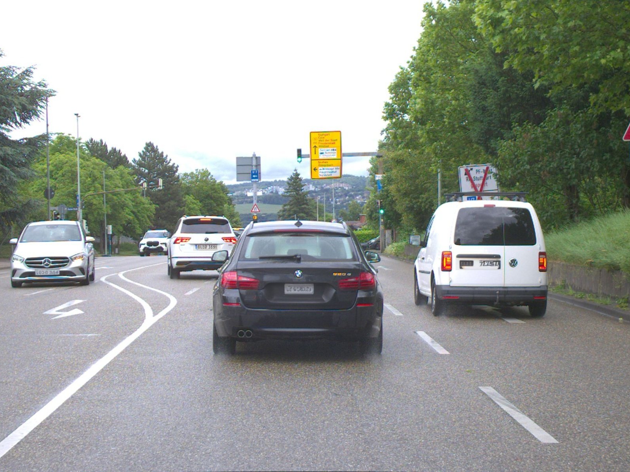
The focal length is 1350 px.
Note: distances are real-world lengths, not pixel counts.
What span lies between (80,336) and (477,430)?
839 centimetres

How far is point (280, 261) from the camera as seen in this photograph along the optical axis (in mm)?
13452

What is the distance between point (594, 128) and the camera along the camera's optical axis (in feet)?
102

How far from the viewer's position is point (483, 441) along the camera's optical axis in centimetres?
925

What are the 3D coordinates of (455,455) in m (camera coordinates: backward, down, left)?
(-8.73, 1.41, -0.91)

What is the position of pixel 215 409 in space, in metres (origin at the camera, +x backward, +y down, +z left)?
(-10.68, 1.37, 0.79)

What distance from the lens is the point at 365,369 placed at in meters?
13.5

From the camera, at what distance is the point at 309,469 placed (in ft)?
27.1

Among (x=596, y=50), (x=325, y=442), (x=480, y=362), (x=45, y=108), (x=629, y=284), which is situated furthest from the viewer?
(x=45, y=108)

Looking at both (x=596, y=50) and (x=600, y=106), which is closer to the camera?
(x=596, y=50)

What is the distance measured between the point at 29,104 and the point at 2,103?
1467 millimetres

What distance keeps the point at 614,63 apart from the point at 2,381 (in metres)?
17.7

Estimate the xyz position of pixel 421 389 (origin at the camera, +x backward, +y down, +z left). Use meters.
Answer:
(-12.10, 1.37, -0.95)

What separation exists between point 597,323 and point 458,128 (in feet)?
90.2

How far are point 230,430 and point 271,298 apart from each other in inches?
149

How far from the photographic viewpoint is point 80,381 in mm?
12578

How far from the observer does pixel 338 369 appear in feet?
44.7

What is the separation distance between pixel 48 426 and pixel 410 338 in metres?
8.02

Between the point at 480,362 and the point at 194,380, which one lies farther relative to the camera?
the point at 480,362

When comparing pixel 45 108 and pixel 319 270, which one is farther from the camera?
pixel 45 108

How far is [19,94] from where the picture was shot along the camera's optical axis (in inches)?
2554

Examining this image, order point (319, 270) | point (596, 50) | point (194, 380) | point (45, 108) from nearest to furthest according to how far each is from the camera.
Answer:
point (194, 380) < point (319, 270) < point (596, 50) < point (45, 108)

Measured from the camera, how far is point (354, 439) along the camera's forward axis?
939cm
